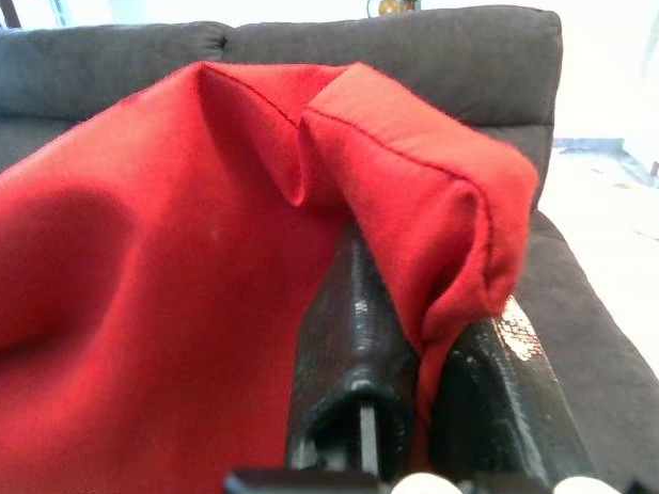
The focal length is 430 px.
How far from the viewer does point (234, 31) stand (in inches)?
36.56

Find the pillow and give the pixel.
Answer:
[153, 259]

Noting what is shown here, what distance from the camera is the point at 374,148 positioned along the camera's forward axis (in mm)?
60

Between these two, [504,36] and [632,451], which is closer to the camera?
[632,451]

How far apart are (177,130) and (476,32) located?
87.5cm

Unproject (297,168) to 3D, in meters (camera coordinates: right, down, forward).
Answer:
(-0.006, -0.015, 0.079)

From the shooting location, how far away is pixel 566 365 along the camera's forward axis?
0.52 metres

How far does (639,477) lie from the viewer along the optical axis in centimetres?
38.8

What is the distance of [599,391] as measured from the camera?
1.567 feet

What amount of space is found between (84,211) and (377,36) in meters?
0.87

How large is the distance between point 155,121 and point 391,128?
4.8 cm

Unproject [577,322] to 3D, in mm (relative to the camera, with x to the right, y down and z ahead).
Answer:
(339, 104, 582)

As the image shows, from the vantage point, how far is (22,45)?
0.99 metres

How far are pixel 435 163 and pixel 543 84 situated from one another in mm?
900

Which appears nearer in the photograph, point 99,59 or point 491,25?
point 491,25

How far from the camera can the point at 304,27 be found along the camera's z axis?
0.87 m

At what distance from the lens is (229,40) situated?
0.93 metres

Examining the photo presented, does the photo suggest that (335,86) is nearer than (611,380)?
Yes
